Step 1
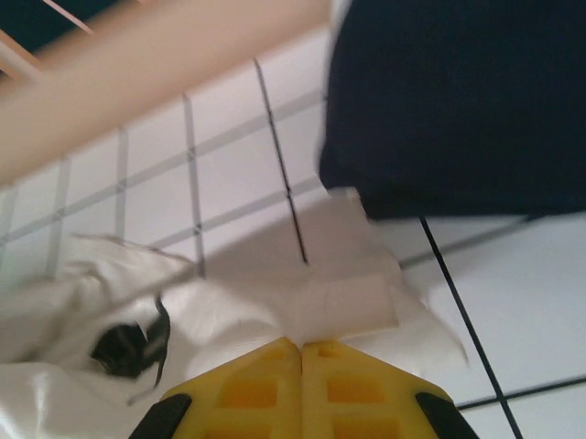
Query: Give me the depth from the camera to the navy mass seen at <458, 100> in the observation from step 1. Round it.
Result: 8 inches
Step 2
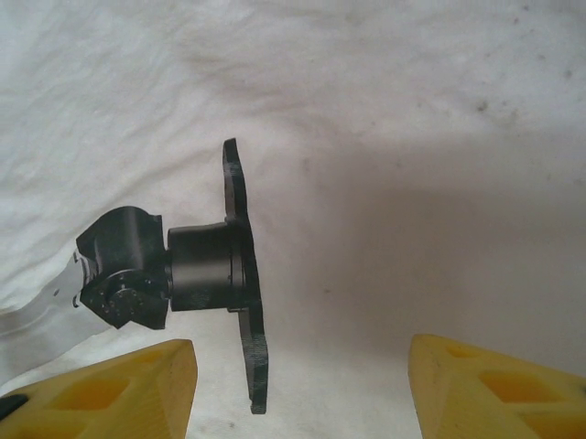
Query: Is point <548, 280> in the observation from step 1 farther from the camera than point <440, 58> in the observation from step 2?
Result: Yes
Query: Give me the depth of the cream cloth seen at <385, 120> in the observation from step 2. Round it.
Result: 6 inches
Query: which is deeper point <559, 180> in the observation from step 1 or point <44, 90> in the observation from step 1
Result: Point <44, 90> in the observation from step 1
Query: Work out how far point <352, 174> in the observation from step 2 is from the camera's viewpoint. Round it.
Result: 6 inches
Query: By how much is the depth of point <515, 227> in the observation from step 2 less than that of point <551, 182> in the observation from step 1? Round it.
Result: 2 inches
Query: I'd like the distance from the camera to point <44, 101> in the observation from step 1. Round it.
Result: 17 inches
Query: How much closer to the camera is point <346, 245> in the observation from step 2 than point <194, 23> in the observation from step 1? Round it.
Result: 10 inches
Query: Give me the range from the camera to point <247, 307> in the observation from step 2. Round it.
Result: 6 inches
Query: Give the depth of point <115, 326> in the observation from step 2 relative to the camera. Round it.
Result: 7 inches
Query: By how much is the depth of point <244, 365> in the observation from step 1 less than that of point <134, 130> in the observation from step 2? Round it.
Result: 5 inches
